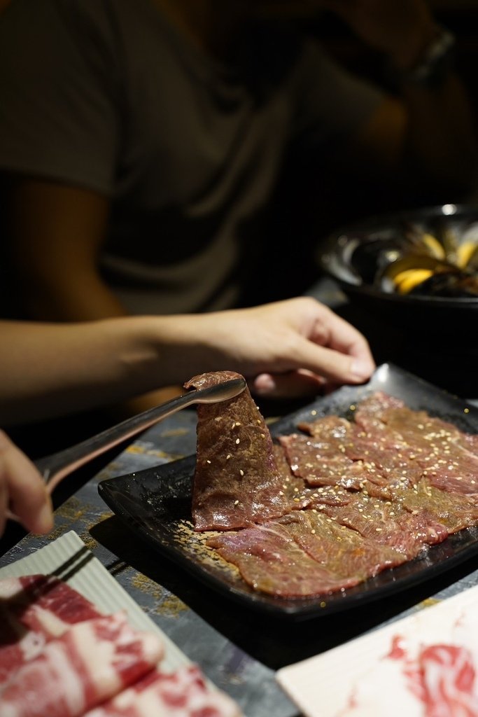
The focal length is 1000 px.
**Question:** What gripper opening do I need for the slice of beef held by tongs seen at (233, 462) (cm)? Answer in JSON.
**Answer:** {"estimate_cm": 4.9}

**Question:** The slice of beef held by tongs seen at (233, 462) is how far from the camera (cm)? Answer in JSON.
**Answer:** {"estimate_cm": 63.0}

